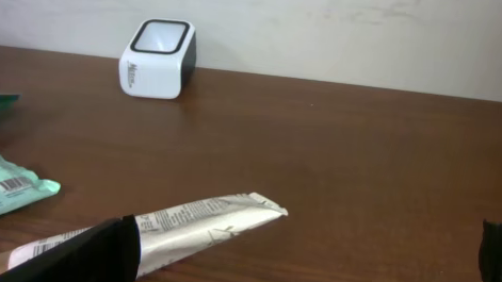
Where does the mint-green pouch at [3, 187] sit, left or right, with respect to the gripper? left
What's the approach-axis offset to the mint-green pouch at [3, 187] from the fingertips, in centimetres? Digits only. 17.2
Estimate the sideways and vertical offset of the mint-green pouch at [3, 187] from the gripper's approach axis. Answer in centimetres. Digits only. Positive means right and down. (-26.2, 11.3)
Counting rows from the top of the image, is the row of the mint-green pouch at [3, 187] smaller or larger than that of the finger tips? smaller
